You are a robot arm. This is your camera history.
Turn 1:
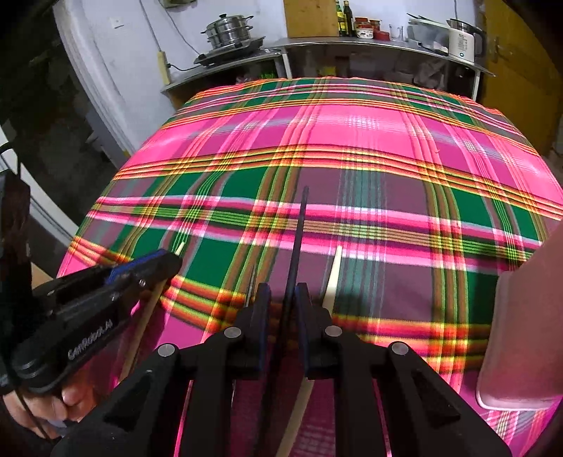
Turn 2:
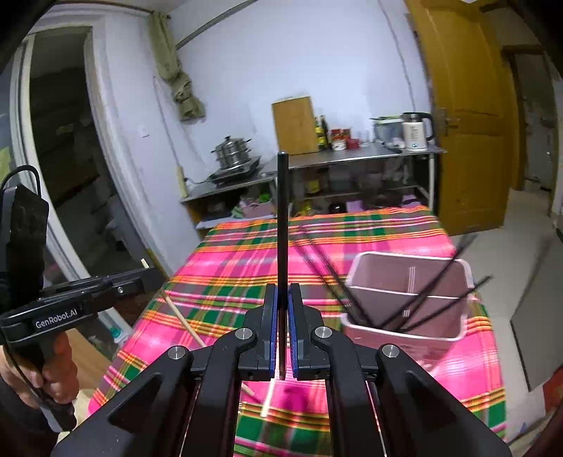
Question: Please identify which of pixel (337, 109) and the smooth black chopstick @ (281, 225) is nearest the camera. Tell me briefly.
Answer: The smooth black chopstick @ (281, 225) is closer.

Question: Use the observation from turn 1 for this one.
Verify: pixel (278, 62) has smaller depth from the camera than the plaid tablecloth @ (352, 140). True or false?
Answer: false

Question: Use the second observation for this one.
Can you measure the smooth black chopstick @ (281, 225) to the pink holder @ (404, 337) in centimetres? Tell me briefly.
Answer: I get 18.6 cm.

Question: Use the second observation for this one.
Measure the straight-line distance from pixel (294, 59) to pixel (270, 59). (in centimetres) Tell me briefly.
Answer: It's about 18.0 cm.

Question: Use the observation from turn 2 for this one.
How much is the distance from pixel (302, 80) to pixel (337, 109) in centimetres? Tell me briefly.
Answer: They're about 34.0 cm apart.

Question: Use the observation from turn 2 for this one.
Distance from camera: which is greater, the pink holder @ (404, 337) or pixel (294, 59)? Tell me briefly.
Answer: Pixel (294, 59) is further.

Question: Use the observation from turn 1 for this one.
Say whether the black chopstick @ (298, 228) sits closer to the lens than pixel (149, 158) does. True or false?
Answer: true

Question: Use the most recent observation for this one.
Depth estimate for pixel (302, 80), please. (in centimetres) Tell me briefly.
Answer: It's 130.0 cm away.

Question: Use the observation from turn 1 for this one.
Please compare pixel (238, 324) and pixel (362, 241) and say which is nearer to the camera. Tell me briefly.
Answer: Pixel (238, 324) is closest.

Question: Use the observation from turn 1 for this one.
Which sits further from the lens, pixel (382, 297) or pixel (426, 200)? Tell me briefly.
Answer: Pixel (426, 200), I'd say.

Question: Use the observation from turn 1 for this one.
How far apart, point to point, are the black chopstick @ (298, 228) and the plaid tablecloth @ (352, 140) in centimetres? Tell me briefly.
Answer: About 11.0 cm.

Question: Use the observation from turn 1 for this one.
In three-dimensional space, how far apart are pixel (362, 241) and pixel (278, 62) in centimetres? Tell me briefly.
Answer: About 105.3 cm, straight-line.

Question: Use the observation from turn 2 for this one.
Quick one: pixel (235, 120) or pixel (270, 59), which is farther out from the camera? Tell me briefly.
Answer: I think pixel (235, 120).

